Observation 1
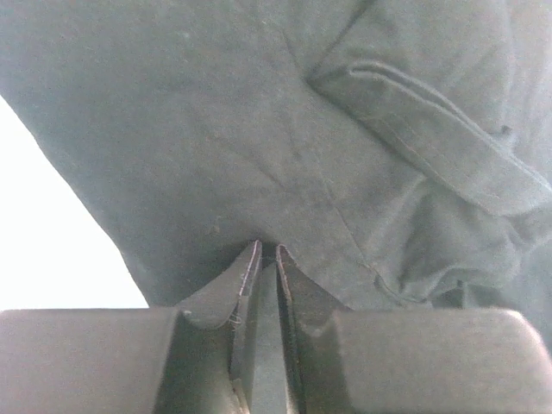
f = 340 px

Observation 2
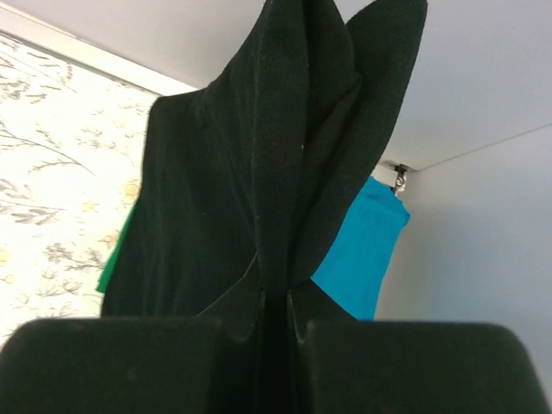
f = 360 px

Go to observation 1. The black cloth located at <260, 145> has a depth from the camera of 5.3 inches.
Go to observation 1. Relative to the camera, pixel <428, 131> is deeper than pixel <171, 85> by 1.3 inches.
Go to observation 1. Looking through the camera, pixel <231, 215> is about 5.3 inches away.
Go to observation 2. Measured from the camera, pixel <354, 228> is 13.9 inches away.
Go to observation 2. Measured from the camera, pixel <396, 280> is 16.2 inches away.
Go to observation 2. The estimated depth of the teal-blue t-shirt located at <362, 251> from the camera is 13.9 inches.
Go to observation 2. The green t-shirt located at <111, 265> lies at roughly 12.6 inches from the camera.
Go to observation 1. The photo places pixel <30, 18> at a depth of 3.9 inches.
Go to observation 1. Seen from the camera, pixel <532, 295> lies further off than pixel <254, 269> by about 3.8 inches.
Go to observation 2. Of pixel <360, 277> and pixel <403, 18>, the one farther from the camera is pixel <360, 277>.
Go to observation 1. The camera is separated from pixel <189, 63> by 4.7 inches.
